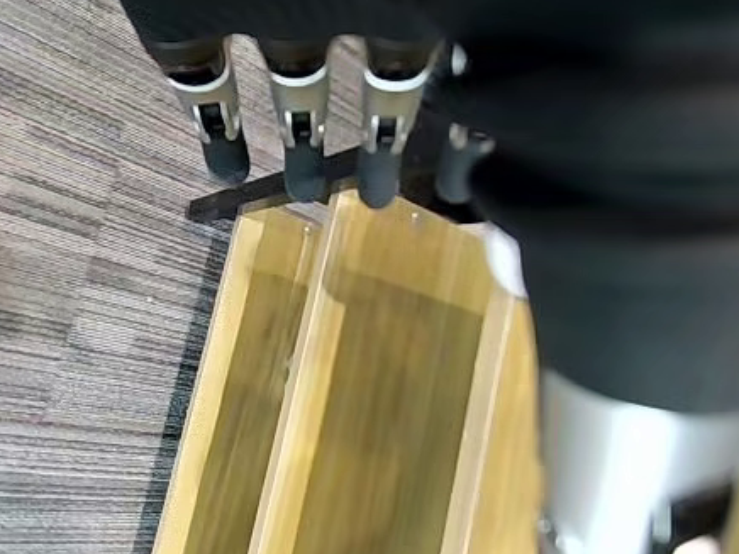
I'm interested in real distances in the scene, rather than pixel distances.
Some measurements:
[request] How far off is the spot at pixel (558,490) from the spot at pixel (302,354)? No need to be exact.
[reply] 34 cm.
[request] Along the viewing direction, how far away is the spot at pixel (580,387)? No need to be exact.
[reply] 7 cm.
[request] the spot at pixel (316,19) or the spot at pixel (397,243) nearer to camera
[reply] The spot at pixel (316,19).
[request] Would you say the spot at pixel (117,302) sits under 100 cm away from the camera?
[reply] Yes.
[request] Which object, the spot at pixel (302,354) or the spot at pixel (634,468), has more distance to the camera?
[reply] The spot at pixel (302,354).
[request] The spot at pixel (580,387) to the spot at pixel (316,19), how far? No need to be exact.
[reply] 6 cm.
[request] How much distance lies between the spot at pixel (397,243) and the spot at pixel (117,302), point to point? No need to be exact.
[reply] 33 cm.
